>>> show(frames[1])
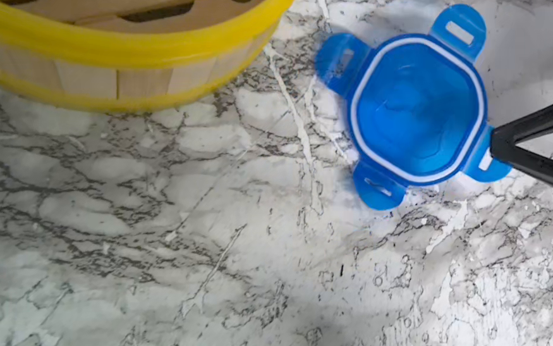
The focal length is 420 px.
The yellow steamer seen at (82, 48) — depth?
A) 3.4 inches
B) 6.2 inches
B)

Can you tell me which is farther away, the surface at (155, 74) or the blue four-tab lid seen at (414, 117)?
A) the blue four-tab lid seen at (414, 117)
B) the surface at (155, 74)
A)

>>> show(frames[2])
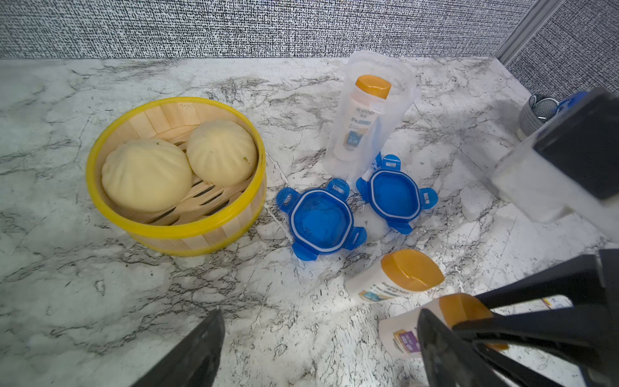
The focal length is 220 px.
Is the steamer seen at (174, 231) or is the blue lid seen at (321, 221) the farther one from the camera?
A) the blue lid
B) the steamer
A)

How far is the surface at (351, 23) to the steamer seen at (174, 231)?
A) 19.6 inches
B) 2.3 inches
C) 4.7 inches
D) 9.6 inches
A)

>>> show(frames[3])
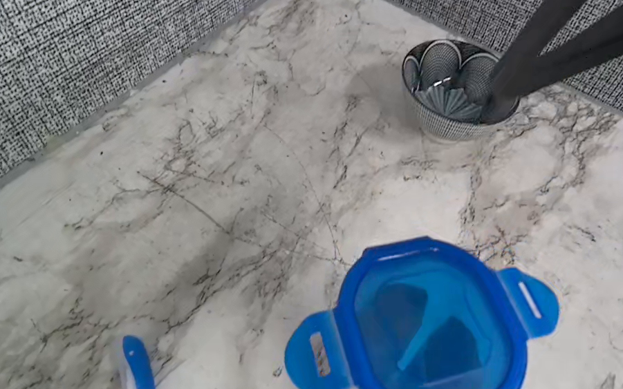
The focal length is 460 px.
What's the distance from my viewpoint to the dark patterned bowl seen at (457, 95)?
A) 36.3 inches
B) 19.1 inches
B)

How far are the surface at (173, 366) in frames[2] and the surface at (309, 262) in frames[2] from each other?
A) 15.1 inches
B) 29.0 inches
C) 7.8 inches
C)

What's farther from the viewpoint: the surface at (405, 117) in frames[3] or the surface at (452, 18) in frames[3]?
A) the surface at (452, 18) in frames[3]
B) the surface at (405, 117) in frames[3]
A)

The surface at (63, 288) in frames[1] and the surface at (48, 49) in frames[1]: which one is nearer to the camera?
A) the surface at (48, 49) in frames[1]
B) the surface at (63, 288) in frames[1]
A)

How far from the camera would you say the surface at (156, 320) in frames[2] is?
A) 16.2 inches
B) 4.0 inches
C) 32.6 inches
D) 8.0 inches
D)

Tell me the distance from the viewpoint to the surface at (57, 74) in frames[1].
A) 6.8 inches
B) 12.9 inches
A)

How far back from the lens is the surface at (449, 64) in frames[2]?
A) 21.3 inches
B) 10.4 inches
A)

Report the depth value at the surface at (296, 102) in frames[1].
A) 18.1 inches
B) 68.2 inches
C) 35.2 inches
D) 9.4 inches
D)

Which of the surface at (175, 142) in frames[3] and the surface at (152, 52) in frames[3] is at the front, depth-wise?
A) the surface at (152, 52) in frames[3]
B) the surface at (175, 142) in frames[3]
B)

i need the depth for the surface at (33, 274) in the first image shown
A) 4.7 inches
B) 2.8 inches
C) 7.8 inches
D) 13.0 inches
C)

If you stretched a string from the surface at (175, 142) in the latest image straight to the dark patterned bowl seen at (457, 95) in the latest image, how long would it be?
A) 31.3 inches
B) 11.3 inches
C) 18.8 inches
B)

